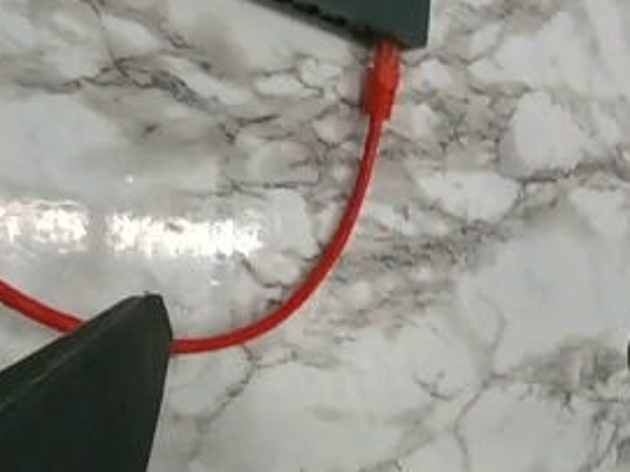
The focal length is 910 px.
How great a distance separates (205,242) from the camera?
1.167 feet

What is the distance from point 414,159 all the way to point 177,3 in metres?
0.14

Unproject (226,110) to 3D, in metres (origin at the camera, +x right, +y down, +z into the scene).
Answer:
(-0.034, -0.049, 0.365)

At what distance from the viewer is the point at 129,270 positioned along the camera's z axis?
336 millimetres

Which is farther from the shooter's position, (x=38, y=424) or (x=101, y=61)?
(x=101, y=61)

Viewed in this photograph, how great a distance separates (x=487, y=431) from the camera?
17.75 inches

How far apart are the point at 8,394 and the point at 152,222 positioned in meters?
0.23

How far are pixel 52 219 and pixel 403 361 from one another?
173mm

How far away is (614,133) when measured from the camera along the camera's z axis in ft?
1.76

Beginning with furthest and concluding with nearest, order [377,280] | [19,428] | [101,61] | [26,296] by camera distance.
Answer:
1. [377,280]
2. [101,61]
3. [26,296]
4. [19,428]

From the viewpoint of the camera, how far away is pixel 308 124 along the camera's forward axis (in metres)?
0.39

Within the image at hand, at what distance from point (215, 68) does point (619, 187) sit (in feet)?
0.94

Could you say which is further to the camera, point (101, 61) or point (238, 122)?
point (238, 122)

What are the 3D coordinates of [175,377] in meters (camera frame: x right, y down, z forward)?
(-0.050, 0.052, 0.345)

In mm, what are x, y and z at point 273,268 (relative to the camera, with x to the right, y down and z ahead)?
(-16, 13, 375)

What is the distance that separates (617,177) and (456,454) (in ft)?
0.68

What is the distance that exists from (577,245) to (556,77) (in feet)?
0.32

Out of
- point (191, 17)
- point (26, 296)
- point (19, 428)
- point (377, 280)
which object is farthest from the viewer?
point (377, 280)

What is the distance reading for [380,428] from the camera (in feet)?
1.34

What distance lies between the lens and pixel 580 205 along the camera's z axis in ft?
1.68

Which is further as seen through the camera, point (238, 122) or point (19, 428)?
point (238, 122)

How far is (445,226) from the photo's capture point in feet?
1.44

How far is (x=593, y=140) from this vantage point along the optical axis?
525mm
